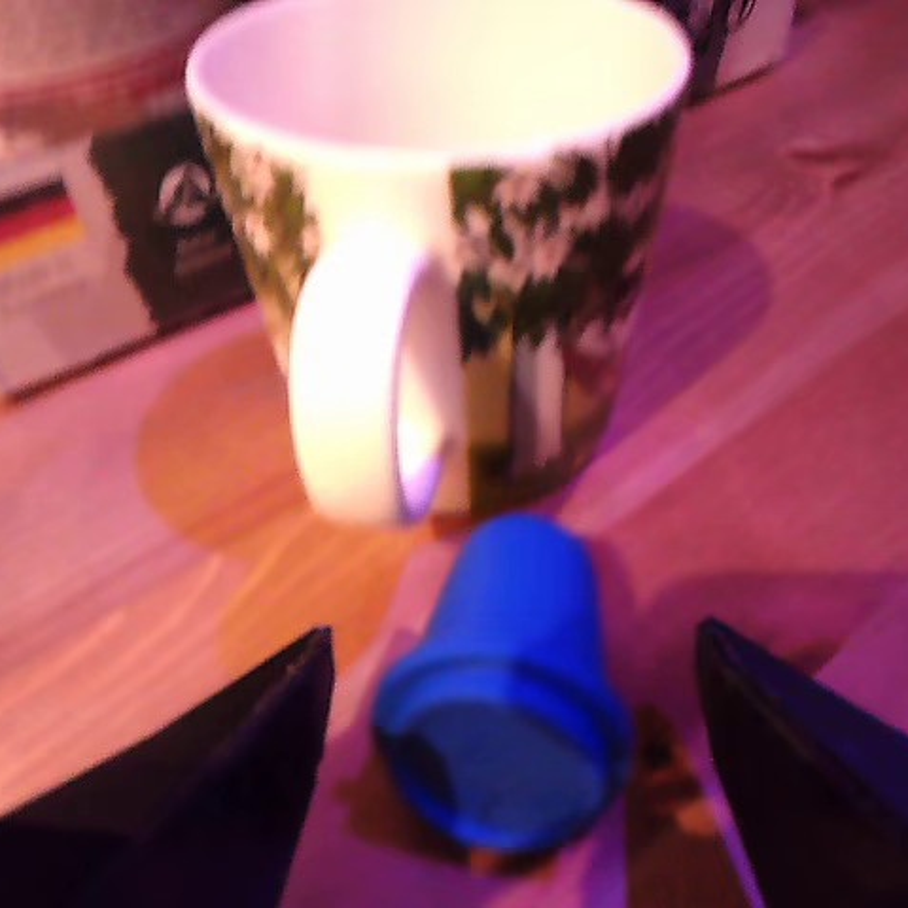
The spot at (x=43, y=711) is 0.000 metres above the table.
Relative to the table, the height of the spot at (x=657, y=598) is 0.000 metres.
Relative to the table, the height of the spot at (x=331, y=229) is 0.069 metres.
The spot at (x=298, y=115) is 0.062 metres above the table.
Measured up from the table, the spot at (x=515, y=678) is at 0.038 metres.
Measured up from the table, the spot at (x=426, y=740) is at 0.028 metres.
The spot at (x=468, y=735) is 0.030 metres above the table.
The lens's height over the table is 0.134 metres.
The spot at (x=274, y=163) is 0.077 metres above the table.
